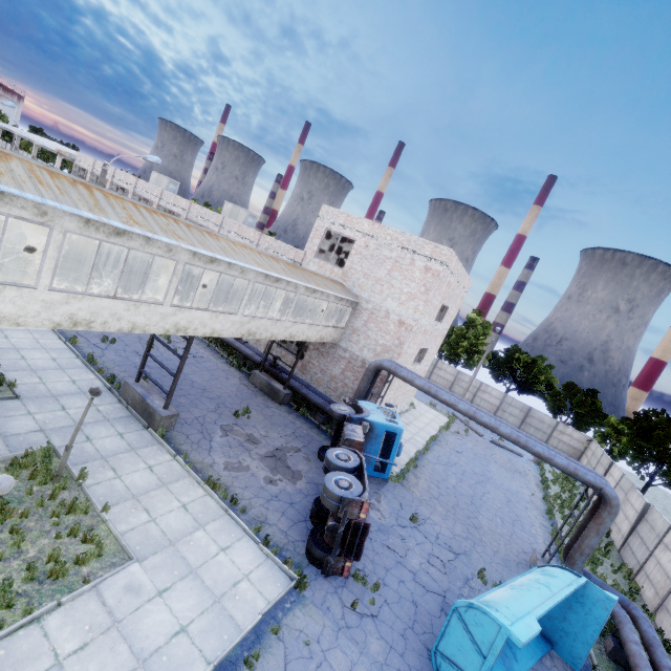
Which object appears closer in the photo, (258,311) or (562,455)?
(562,455)

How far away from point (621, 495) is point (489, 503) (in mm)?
12555

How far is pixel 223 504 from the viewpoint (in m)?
11.2

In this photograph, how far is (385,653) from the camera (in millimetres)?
9023

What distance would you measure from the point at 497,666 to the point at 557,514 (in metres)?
16.5

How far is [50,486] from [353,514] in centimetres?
849

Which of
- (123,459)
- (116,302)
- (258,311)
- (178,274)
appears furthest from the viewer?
(258,311)

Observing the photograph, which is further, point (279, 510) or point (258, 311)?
point (258, 311)

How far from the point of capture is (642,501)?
2103 cm

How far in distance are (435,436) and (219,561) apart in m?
20.3

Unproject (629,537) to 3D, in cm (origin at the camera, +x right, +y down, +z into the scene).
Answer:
(1820, 1249, 2077)

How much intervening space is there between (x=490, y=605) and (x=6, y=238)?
39745mm

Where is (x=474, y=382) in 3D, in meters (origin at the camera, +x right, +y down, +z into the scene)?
(17.13, 5.75, 41.38)

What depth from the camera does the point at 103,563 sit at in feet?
26.8

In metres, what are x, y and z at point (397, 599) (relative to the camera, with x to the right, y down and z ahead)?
(2.01, 8.51, 10.83)

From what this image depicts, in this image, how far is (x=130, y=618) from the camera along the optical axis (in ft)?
24.3

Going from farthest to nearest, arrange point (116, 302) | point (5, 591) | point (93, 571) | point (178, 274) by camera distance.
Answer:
point (178, 274), point (116, 302), point (93, 571), point (5, 591)

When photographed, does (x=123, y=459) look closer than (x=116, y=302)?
No

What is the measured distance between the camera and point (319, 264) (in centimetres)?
2327

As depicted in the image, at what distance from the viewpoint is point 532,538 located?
18156 millimetres

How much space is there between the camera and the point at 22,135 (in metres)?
43.3

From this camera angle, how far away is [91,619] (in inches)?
279

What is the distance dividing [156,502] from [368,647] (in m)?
7.30
